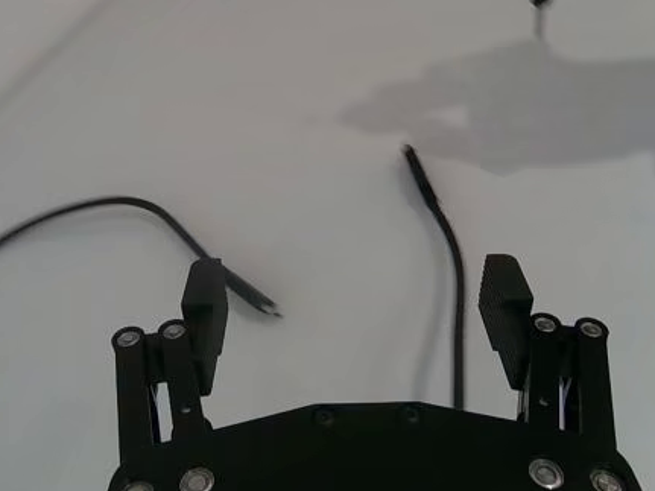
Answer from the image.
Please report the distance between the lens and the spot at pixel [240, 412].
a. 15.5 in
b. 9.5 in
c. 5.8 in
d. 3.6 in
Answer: b
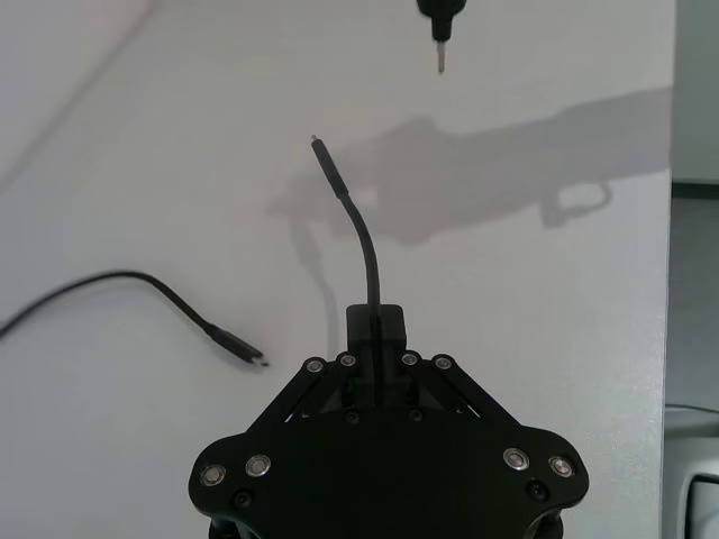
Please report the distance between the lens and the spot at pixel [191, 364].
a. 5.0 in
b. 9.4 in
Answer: b
